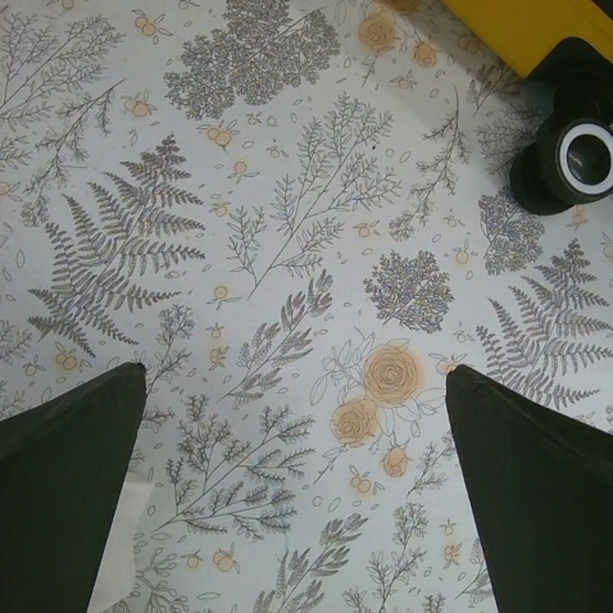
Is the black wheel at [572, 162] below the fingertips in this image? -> no
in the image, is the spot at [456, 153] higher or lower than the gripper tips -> higher
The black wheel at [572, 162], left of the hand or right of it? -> right
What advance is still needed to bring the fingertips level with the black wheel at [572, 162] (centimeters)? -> 19.8
